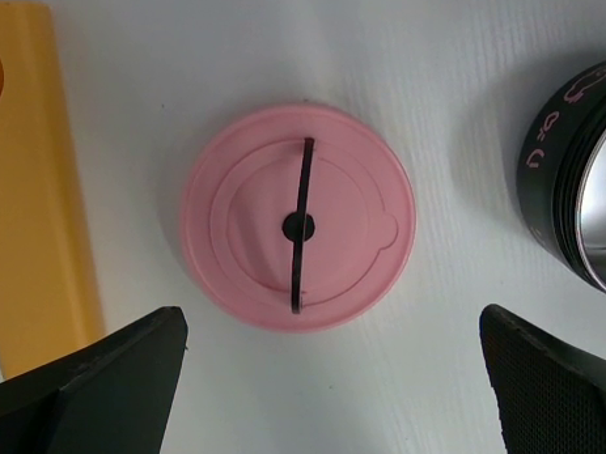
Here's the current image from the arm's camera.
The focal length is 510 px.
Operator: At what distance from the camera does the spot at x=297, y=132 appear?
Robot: 9.8 inches
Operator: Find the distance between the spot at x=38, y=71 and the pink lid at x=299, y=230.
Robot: 5.3 inches
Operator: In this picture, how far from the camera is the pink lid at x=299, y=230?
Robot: 9.7 inches
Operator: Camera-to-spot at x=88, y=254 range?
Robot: 10.8 inches
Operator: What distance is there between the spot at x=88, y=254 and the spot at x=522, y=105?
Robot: 9.6 inches
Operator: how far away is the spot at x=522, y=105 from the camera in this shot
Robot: 10.5 inches
